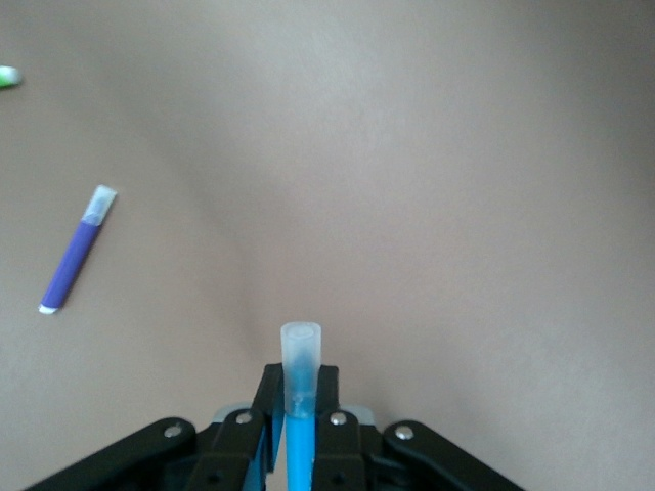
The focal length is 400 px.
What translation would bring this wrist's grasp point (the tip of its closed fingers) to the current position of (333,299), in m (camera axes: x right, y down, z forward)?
(0.013, -0.016, 0.172)

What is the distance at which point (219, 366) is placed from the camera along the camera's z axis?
1.158 ft

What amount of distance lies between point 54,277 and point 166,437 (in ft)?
1.093

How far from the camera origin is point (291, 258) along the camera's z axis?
0.341 meters

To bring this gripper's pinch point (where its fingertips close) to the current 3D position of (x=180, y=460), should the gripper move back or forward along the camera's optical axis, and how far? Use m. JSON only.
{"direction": "back", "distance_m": 0.059}

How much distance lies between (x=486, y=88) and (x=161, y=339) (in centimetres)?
35.3

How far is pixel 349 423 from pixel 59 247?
1.226 ft

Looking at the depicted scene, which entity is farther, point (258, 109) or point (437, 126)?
point (258, 109)

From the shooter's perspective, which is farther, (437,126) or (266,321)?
(266,321)

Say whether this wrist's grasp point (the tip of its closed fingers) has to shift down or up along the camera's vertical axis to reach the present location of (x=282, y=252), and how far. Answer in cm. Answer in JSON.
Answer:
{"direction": "up", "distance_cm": 5.5}

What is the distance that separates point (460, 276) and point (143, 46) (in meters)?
0.346

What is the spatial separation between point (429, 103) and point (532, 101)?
0.080 meters

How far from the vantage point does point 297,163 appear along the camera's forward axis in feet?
1.110

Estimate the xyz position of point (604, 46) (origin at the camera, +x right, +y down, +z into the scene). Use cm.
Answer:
(21.0, -15.4, 30.0)

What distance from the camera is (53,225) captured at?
1.233 feet

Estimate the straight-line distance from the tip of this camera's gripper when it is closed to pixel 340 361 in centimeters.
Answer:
17.8

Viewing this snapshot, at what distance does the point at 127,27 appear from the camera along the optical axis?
1.181 feet

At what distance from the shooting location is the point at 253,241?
1.134 feet

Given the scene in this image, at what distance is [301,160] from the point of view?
338mm

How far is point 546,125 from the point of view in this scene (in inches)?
12.11

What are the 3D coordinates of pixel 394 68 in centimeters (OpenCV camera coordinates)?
(5.3, -14.7, 32.4)

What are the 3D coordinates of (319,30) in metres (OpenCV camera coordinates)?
(-0.009, -0.184, 0.333)

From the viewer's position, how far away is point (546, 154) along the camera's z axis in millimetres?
308

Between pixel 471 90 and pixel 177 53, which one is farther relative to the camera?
pixel 177 53

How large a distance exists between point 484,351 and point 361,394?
0.351 feet
